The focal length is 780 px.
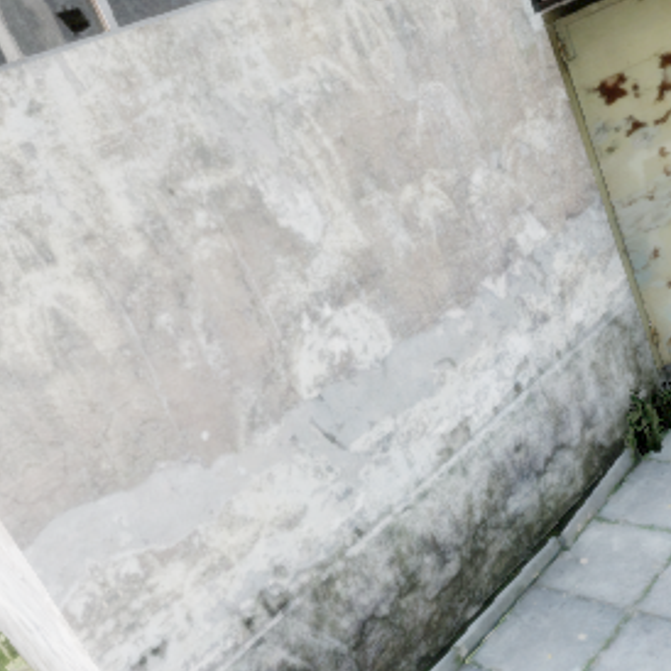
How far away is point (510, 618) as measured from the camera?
660 centimetres

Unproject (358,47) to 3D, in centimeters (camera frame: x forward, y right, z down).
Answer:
(638, 19, -227)

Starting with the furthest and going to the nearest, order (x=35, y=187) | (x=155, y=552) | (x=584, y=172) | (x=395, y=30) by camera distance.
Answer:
1. (x=584, y=172)
2. (x=395, y=30)
3. (x=155, y=552)
4. (x=35, y=187)

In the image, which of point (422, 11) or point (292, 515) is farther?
point (422, 11)

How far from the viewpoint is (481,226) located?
7130mm

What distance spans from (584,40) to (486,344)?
323 cm

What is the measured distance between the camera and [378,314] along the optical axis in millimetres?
6368

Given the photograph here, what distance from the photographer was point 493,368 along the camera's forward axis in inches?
281

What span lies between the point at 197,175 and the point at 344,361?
70.2 inches

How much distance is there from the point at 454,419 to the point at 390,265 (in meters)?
1.48

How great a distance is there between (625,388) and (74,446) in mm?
5892

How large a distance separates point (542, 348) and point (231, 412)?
11.3 feet

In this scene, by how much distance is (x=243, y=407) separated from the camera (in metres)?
5.59

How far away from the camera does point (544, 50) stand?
777 cm

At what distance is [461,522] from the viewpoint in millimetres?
6819

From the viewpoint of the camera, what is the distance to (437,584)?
6613mm

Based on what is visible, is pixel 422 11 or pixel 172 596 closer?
pixel 172 596

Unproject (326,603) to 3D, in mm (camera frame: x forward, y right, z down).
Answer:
(5931, -62, 2078)

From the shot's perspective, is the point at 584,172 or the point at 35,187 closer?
the point at 35,187

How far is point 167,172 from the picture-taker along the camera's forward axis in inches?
210

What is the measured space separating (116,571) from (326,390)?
6.63 feet

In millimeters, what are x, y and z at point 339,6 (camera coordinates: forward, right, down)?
(6281, 36, -2556)

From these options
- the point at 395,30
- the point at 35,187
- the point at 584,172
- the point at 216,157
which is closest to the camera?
the point at 35,187
